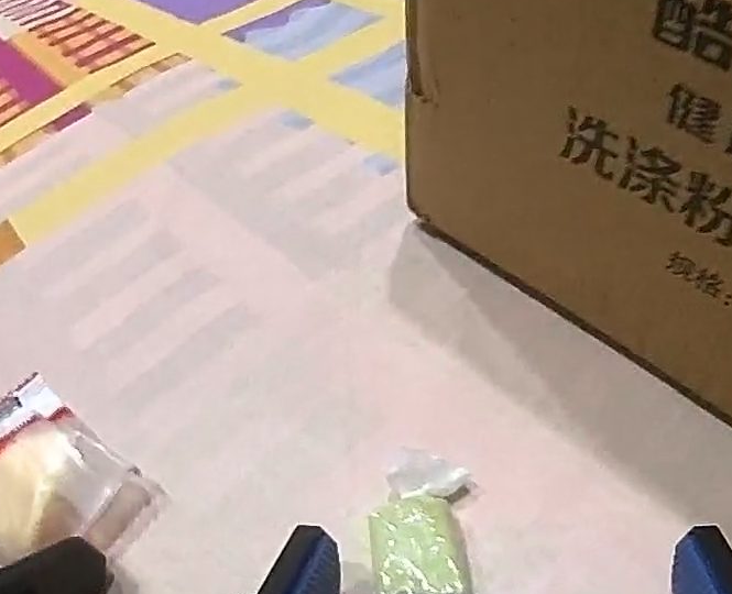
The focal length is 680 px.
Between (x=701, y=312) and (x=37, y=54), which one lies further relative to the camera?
(x=37, y=54)

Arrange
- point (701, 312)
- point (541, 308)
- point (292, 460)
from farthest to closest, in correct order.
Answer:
point (541, 308)
point (292, 460)
point (701, 312)

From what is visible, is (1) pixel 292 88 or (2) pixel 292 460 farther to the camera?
(1) pixel 292 88

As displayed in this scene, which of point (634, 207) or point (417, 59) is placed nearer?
point (634, 207)

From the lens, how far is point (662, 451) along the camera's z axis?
142mm

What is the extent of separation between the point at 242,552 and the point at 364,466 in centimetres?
3.4

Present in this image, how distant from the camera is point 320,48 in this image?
0.30 m

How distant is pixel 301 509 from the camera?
14.2cm

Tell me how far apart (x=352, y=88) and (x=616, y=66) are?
6.64 inches

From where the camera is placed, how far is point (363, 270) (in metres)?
0.19

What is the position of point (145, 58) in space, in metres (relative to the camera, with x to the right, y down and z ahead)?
(-0.115, -0.120, 0.318)

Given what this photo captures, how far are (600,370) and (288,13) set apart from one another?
0.876 feet

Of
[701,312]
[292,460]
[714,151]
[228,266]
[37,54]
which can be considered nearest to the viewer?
[714,151]

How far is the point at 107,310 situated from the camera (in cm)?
19.2

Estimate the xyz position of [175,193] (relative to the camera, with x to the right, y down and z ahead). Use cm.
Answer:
(-6.7, -3.6, 23.0)

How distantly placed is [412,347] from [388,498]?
4.3 cm

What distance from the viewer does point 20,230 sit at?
227mm

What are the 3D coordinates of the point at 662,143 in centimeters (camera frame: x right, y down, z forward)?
(5.5, -3.0, 11.8)

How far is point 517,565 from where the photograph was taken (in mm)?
128

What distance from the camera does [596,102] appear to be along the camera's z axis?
0.12m

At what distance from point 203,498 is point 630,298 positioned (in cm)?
10.8

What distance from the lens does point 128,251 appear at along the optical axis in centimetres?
21.0

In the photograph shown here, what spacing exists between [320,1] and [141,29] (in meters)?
0.10
